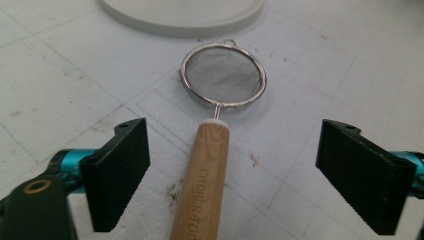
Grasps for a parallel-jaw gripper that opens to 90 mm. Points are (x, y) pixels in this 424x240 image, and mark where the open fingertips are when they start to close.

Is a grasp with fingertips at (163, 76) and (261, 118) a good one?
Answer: No

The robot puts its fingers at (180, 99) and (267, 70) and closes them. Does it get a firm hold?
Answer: Yes

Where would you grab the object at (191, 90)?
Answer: [[172, 66], [272, 85]]

